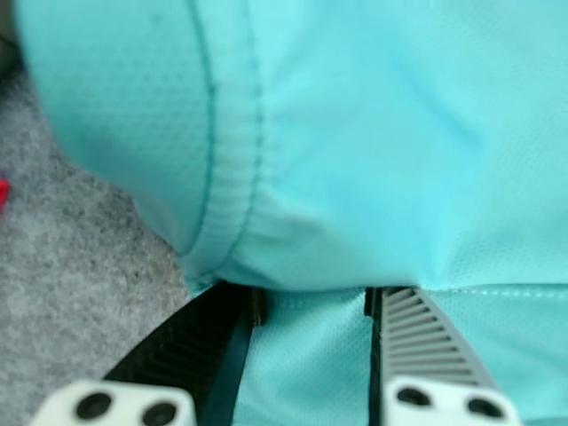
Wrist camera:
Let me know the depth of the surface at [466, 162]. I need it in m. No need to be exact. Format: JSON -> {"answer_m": 0.12}
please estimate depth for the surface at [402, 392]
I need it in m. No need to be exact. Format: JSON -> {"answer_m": 0.07}
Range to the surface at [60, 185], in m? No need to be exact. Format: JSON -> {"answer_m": 0.13}
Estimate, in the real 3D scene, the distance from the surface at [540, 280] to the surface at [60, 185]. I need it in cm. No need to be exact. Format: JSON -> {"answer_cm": 15}
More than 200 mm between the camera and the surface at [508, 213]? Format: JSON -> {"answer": false}
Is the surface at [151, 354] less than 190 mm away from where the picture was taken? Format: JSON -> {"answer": true}
